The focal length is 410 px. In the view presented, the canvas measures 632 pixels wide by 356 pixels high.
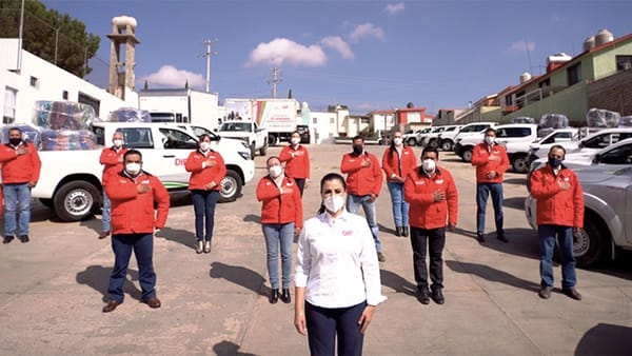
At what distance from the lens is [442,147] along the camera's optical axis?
26281 mm

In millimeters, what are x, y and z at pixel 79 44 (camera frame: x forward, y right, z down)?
(24078, -13743, -7744)

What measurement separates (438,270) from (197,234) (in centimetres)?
368

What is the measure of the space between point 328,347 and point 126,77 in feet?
93.6

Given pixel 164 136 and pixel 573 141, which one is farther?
pixel 573 141

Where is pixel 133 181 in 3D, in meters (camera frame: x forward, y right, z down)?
(4.25, -1.88, 0.04)

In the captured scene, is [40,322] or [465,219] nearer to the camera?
[40,322]

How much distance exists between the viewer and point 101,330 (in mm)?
3781

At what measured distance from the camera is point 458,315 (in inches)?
159

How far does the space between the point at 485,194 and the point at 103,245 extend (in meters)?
6.31

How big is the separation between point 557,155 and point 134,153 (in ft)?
15.2

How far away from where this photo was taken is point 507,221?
8.20 m

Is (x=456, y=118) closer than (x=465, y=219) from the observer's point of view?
No

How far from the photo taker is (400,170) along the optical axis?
686cm

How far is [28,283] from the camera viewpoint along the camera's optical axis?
5.00 m

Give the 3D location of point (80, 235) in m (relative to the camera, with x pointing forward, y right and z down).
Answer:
(7.43, -4.22, 1.03)

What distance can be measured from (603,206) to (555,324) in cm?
214

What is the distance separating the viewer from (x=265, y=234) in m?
4.59

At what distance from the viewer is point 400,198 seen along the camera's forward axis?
7.00 meters

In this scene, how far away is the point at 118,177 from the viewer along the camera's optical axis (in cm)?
424

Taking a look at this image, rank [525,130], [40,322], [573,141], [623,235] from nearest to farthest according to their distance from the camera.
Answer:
1. [40,322]
2. [623,235]
3. [573,141]
4. [525,130]

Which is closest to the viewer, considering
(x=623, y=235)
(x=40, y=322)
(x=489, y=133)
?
(x=40, y=322)

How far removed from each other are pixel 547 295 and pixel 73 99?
19.2 meters
